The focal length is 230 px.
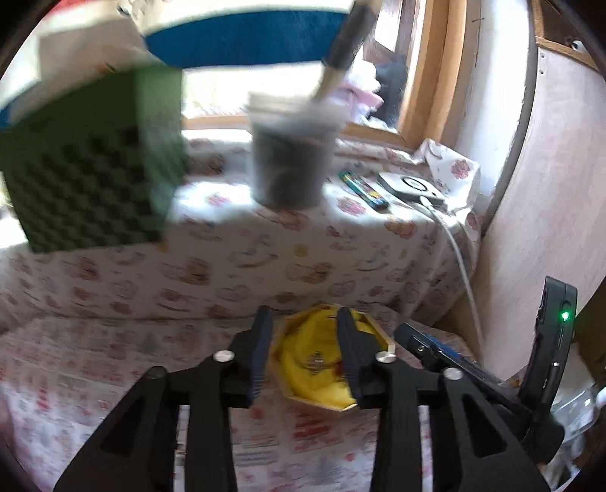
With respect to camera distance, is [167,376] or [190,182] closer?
[167,376]

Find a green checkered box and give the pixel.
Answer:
(90, 174)

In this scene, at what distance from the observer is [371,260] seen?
0.256 m

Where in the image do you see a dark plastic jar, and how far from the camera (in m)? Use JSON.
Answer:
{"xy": [291, 151], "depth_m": 0.180}

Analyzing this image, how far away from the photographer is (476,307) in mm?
290

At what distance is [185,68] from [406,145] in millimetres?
353

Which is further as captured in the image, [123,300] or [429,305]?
[429,305]

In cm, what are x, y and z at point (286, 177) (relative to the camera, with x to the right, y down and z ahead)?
(-1.3, -6.6, 19.6)

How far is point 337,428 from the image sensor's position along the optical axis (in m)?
0.185

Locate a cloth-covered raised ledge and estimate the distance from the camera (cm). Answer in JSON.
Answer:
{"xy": [264, 242], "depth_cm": 21.2}

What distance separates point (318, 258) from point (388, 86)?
33.5cm

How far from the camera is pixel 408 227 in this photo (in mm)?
239

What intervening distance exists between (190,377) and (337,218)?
0.608 feet

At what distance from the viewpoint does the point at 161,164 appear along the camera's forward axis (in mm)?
148

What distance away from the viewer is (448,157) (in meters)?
0.279

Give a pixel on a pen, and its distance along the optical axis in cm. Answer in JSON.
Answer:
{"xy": [363, 189], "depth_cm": 25.8}

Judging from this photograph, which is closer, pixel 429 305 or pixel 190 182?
pixel 190 182

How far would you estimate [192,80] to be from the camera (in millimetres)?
175

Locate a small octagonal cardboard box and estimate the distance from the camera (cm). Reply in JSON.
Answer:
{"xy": [287, 390], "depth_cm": 18.3}

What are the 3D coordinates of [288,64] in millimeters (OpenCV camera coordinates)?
(-12, -171, 160)

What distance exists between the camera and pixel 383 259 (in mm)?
260

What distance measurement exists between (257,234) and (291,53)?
0.172 m
